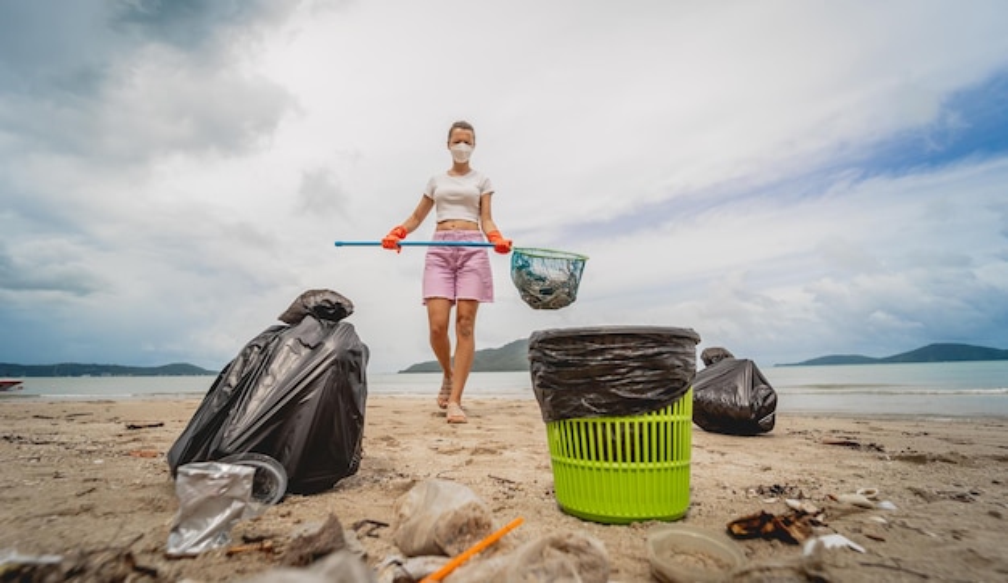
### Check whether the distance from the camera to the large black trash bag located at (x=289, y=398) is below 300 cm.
yes

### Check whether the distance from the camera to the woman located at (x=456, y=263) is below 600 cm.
yes

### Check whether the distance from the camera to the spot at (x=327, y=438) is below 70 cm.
no

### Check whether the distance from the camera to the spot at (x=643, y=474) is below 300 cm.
yes

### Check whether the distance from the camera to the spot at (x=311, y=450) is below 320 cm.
yes

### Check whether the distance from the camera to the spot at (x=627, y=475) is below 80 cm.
no

